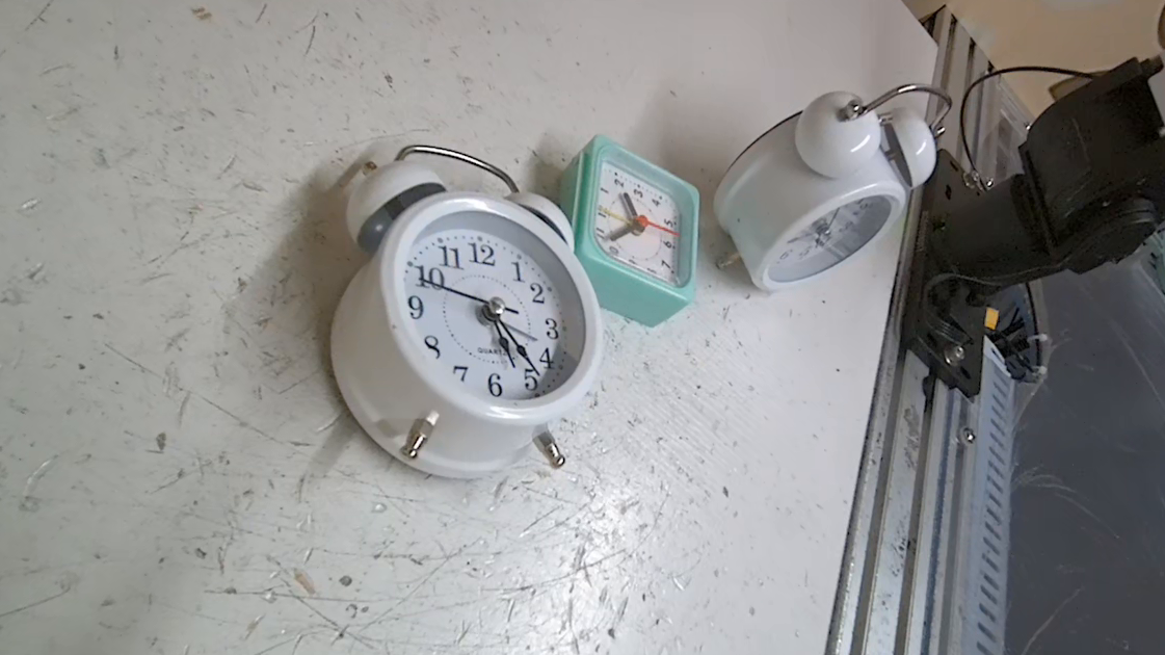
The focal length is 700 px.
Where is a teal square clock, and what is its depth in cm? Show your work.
Position in the image: (631, 208)
Edge pixels: (626, 318), (631, 152)
Apparent size = √((631 - 626)² + (318 - 152)²) = 166 px
True size ≈ 7.0 cm
Depth = focal length × true size / apparent size = 700 × 7.0 / 166 = 29.5 cm
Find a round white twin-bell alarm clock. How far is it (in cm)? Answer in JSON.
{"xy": [818, 187], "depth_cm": 30.6}
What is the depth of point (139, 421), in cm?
20.1
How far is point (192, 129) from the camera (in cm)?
23.4
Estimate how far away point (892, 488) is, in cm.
38.6
